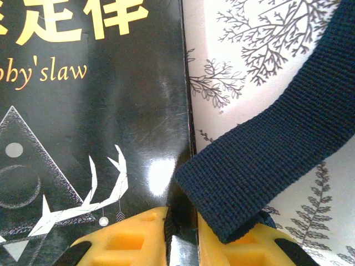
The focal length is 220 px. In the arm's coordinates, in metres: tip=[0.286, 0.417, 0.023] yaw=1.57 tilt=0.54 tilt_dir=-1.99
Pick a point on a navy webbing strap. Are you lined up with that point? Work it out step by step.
Navy webbing strap: pixel (266, 161)
Where the gripper would land: (186, 209)
Gap right in the picture ≈ 0.033 m
Gap up in the picture ≈ 0.033 m
Picture right, in the arm's axes = (cos(yaw), sin(yaw)) = (cos(1.57), sin(1.57)) = (0.001, 1.000)
Picture up, in the arm's axes = (-sin(yaw), cos(yaw)) = (-1.000, 0.001)
Move = gap right × picture right + gap up × picture up = 0.033 × (0.001, 1.000) + 0.033 × (-1.000, 0.001) = (-0.033, 0.033) m
Goal = tip + move = (0.286, 0.417) + (-0.033, 0.033) = (0.253, 0.450) m
Length of the move = √((-0.033)² + 0.033²) = 0.047 m
Lined up (within 0.02 m)? 0.047 ≥ 0.02, so no
